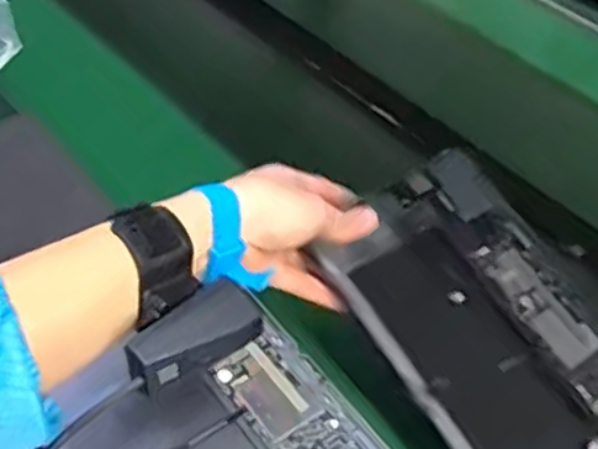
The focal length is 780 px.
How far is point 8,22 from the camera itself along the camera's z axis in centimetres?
58.5

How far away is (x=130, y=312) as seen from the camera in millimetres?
394

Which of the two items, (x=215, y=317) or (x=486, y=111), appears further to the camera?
(x=486, y=111)

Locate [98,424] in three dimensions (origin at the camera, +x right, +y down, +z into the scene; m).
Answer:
(-0.118, 0.118, 0.449)

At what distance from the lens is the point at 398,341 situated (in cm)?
52.4

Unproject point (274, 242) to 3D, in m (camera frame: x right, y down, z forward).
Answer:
(-0.016, 0.010, 0.464)

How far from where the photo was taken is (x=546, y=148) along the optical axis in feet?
3.973

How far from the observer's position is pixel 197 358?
0.395 metres

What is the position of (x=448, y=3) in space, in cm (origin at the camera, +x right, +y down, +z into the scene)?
(21.5, -33.0, 120.6)

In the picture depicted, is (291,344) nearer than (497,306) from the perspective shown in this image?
Yes

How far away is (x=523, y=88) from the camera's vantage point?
1.207 m

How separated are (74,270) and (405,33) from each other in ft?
3.203

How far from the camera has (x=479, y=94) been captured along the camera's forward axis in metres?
1.241

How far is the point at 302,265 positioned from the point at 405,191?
0.097 meters

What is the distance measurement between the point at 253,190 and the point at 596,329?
0.273 m

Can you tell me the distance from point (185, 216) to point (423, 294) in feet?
0.635

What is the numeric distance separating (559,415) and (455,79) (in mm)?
788

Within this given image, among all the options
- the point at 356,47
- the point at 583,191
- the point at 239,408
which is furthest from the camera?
the point at 356,47

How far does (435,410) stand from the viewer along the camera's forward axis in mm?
509

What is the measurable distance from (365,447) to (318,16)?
0.978 m

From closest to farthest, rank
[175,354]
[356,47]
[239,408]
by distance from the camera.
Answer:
1. [175,354]
2. [239,408]
3. [356,47]

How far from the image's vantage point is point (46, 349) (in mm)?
371

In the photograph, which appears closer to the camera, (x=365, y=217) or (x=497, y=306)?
(x=365, y=217)
